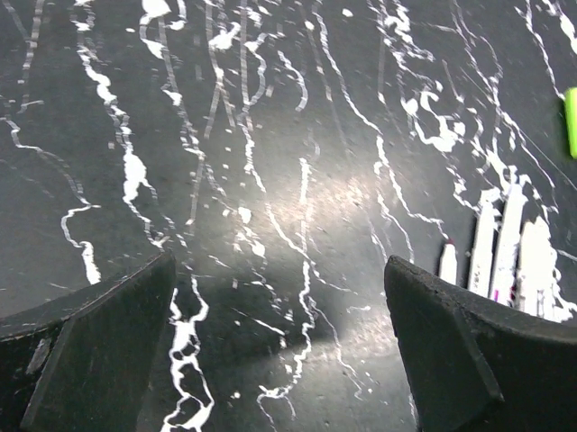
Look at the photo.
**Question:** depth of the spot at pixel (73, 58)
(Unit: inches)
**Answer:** about 8.3 inches

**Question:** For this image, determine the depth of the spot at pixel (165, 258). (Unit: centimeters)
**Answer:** about 14.2 centimeters

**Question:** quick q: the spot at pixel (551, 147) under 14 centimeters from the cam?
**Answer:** nope

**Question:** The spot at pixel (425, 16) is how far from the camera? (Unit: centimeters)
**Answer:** about 23.1 centimeters

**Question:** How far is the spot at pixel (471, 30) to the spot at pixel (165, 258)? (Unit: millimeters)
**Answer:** about 240 millimeters

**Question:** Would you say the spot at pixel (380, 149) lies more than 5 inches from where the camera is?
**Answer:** yep

